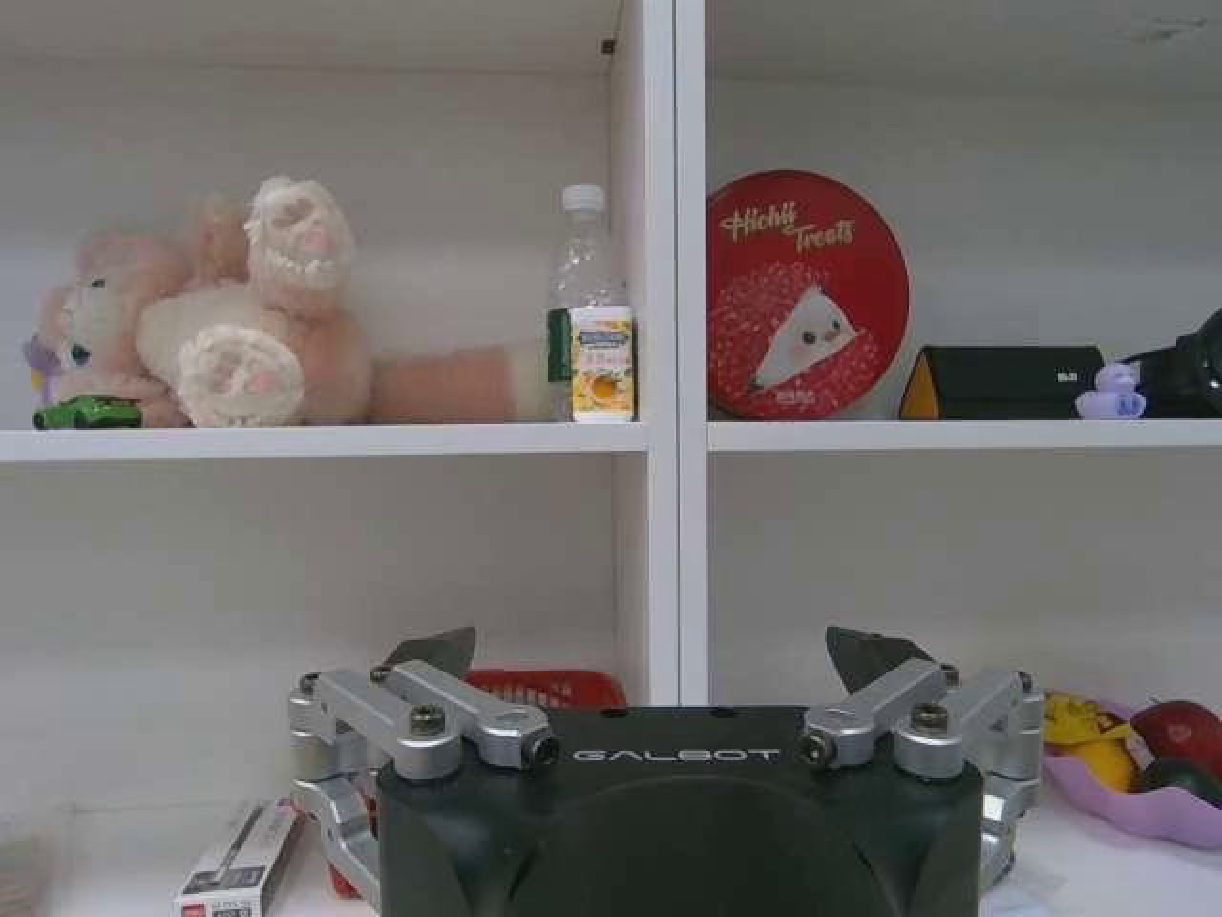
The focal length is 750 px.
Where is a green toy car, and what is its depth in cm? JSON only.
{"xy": [86, 409], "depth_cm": 49.6}
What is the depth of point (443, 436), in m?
0.459
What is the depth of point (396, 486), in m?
0.693
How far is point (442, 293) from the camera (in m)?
0.686
